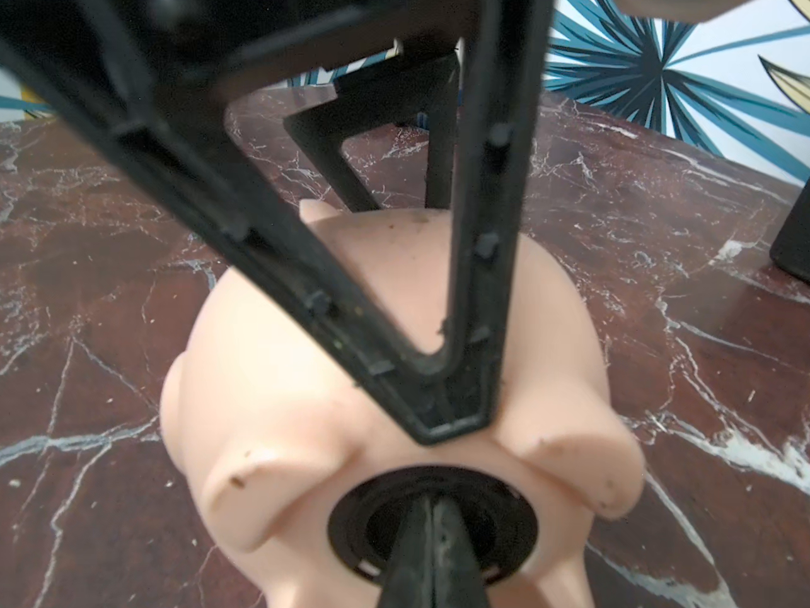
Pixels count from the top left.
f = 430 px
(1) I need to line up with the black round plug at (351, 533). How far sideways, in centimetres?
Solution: It comes to 1.6 cm left.
